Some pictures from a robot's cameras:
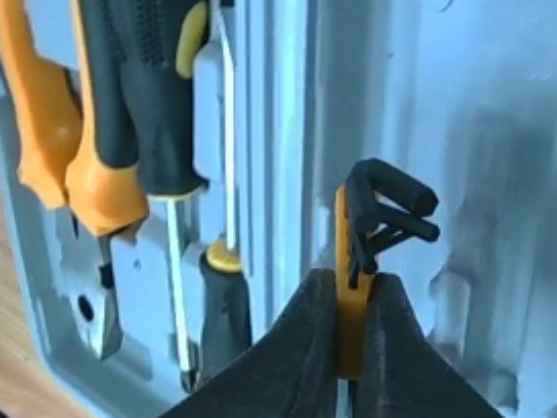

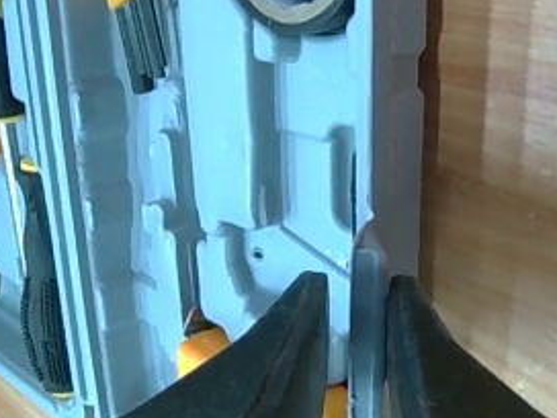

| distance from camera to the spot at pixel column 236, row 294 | 8.1 in |
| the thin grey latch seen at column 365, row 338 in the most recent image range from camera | 5.7 in |
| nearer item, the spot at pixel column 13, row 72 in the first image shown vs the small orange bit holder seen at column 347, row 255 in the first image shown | the small orange bit holder seen at column 347, row 255 in the first image shown |
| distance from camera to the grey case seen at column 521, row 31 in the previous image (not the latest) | 5.6 in |
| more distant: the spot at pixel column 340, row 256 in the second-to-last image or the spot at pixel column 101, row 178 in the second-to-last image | the spot at pixel column 101, row 178 in the second-to-last image |
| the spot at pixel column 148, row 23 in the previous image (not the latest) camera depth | 7.3 in |
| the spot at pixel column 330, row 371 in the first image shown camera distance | 4.4 in |
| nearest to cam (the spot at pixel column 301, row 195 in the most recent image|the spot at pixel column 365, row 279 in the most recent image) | the spot at pixel column 365, row 279 in the most recent image |
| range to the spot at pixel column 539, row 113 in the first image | 5.7 in |
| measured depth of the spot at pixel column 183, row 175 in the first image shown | 8.2 in |
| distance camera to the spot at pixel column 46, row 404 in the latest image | 11.9 in |
